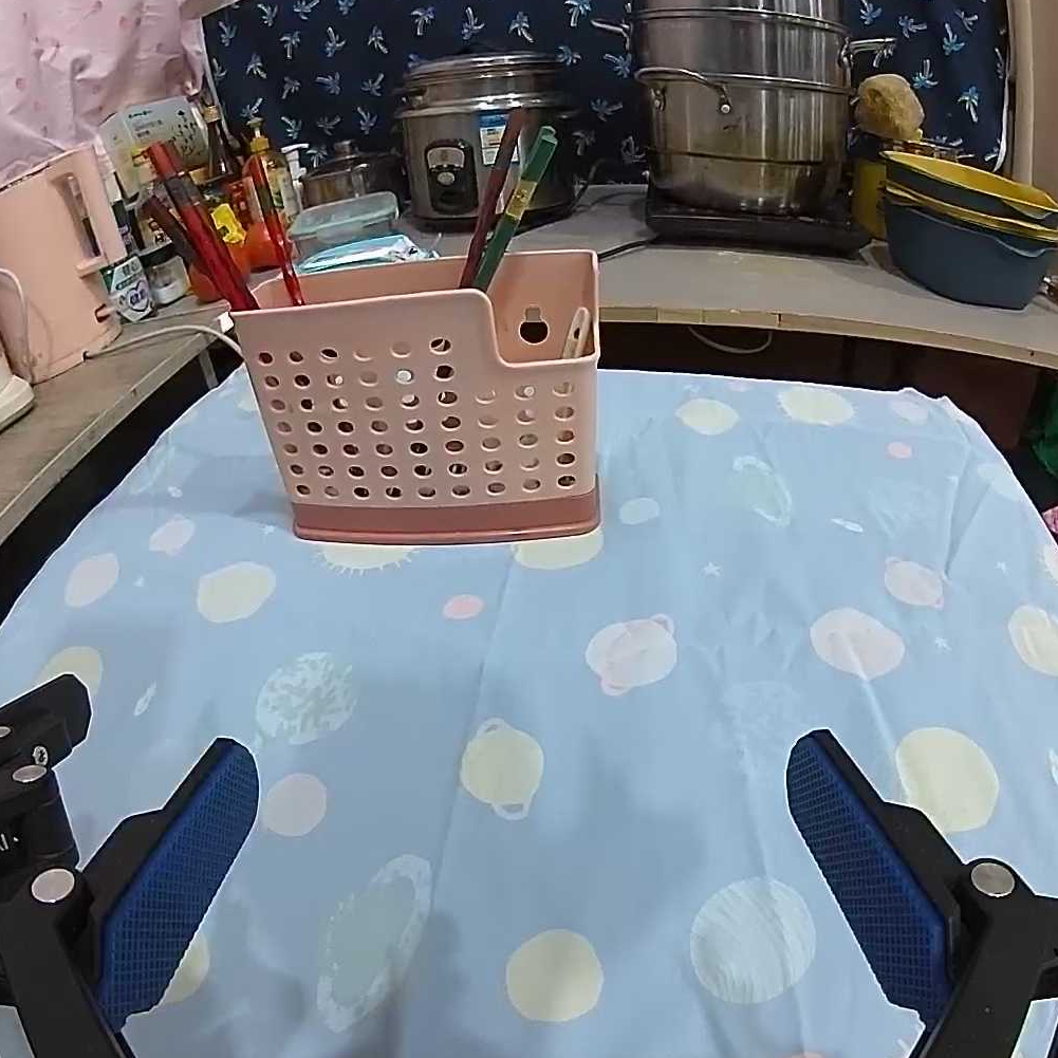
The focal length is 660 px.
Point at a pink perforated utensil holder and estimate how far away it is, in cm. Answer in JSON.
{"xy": [427, 402], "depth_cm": 31.5}
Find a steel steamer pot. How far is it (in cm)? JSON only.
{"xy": [744, 90], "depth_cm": 55.7}
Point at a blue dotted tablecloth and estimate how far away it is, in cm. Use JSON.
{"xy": [628, 655], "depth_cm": 29.6}
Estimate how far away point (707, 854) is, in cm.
22.1
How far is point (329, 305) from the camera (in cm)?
27.9
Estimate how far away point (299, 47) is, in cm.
87.7
